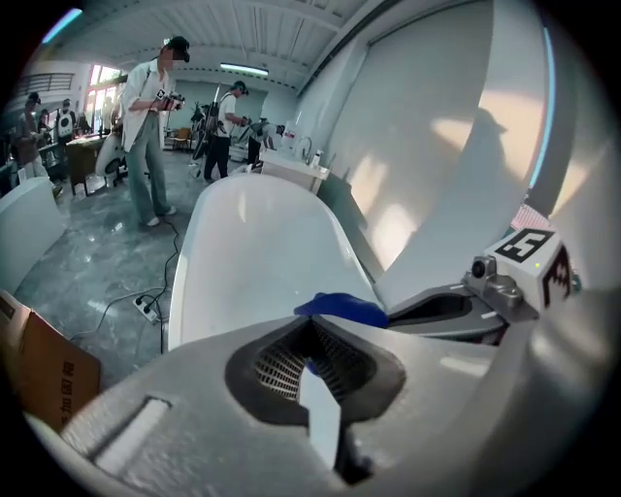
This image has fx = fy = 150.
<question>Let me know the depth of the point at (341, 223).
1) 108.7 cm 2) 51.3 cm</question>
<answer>1) 108.7 cm</answer>
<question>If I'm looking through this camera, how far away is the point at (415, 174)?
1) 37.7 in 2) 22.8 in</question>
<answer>2) 22.8 in</answer>
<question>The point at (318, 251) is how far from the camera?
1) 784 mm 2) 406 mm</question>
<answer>1) 784 mm</answer>
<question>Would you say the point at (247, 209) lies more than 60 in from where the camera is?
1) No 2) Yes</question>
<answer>1) No</answer>
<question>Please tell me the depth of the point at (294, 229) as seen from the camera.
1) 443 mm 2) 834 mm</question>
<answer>2) 834 mm</answer>
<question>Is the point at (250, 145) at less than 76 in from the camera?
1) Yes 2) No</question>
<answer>2) No</answer>
